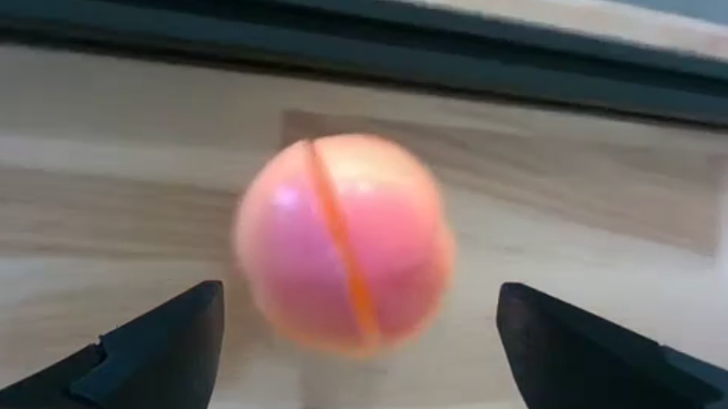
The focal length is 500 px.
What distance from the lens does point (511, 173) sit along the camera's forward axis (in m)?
0.172

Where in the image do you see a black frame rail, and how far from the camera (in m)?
[285,20], 0.129 m

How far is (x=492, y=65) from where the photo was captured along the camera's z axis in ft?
0.493

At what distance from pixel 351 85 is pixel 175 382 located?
0.104 metres

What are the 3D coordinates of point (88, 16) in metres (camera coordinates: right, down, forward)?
(-0.065, -0.045, 0.112)

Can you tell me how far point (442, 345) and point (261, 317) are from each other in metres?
0.059

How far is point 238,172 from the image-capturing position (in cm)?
13.9

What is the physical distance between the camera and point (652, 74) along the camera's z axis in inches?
7.02

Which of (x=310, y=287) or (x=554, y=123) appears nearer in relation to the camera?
(x=310, y=287)

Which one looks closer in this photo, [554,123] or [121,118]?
[121,118]

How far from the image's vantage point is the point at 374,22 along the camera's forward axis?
13.7 centimetres

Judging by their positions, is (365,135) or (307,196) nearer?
(307,196)

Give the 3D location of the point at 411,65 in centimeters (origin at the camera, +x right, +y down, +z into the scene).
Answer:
(1.3, -3.9, 14.1)

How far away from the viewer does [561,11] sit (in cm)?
18.1

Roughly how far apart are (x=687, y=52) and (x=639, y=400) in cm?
15.7

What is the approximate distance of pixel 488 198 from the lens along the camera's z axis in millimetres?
168

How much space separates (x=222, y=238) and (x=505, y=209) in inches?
3.66

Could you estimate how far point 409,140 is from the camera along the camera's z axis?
15.9 cm
